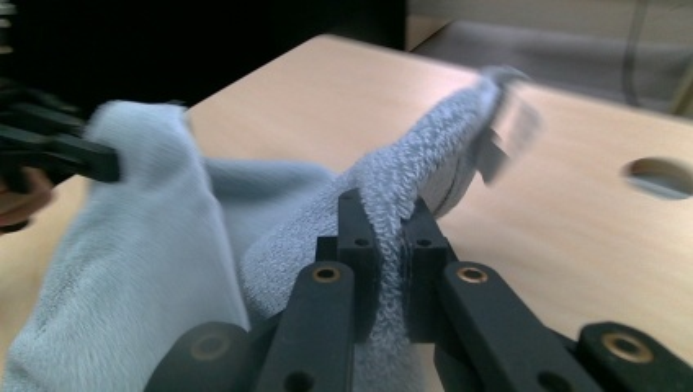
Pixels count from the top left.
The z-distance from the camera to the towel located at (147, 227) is 20.8 centimeters.
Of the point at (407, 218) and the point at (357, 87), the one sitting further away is the point at (357, 87).
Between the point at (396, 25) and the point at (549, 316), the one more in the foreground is the point at (549, 316).
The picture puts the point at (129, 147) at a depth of 22.5 centimeters.
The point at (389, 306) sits 8.5 centimeters from the camera.
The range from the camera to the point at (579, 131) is 34.3 centimeters.
